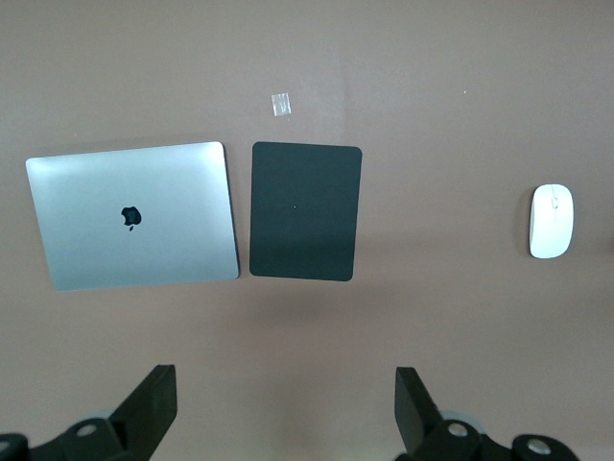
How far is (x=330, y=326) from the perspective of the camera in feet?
1.988

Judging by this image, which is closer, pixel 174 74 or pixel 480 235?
pixel 174 74

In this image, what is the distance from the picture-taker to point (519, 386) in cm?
61.9

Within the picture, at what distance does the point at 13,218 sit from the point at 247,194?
1.231ft

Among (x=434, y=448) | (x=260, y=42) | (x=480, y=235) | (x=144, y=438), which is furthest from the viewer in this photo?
(x=480, y=235)

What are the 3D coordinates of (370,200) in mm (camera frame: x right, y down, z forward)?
(92, -52, 565)

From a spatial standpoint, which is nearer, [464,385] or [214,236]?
[214,236]

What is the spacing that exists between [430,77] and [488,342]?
42.6 centimetres

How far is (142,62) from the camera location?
1.748 ft

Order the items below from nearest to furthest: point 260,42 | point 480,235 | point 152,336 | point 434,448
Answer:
1. point 434,448
2. point 260,42
3. point 480,235
4. point 152,336

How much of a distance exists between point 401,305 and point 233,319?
273 mm

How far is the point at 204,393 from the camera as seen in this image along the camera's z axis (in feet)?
2.087

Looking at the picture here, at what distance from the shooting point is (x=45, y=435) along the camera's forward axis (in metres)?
0.662

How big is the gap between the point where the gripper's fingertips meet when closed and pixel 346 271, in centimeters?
42.8

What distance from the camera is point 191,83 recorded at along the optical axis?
0.537 metres

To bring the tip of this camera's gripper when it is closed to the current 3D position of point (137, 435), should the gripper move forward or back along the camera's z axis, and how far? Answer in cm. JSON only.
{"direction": "back", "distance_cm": 4.5}

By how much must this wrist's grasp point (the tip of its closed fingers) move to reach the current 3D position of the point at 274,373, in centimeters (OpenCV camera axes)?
(-4.9, 17.1, 46.1)

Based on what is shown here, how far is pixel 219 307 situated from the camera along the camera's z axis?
0.604 meters

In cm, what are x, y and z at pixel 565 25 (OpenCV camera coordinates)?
(35.2, -28.8, 50.9)

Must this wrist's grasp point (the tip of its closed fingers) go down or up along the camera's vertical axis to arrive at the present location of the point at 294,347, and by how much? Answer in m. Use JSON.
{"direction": "down", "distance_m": 0.124}

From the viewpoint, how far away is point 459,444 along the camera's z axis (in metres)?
0.097

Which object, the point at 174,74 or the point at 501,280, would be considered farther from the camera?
the point at 501,280

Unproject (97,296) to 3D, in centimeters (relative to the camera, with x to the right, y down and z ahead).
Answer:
(-34.9, 10.1, 60.6)

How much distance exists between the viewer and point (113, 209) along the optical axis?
56.9 centimetres

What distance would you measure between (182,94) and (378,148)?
297mm

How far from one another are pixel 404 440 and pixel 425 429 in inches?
1.03

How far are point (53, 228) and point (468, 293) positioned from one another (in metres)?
0.664
